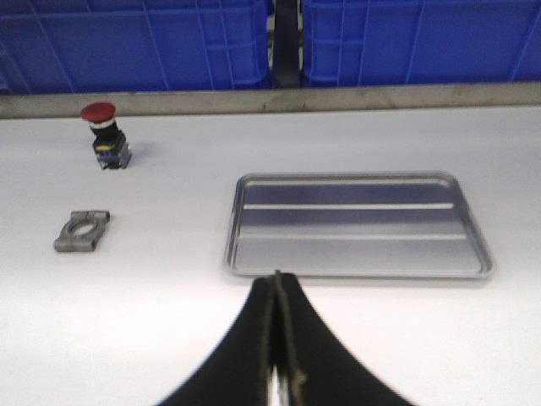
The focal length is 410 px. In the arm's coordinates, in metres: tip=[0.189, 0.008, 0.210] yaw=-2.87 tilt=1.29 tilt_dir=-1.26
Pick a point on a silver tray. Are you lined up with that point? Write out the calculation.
Silver tray: pixel (380, 224)
Going straight down, the gripper lands: below the image
Error right in the image ~ 0.083 m
Error up in the image ~ 0.224 m
Image right, in the arm's axes = (cos(yaw), sin(yaw)) = (cos(-2.87), sin(-2.87)) = (-0.963, -0.268)
Image up, in the arm's axes = (-sin(yaw), cos(yaw)) = (0.268, -0.963)
Move = error right * image right + error up * image up = 0.083 * (-0.963, -0.268) + 0.224 * (0.268, -0.963) = (-0.020, -0.238) m
Goal = tip + move = (0.189, 0.008) + (-0.020, -0.238) = (0.169, -0.230) m
Length of the move = sqrt((-0.020)**2 + (-0.238)**2) = 0.239 m
Lined up (within 0.02 m)? 0.239 >= 0.02, so no
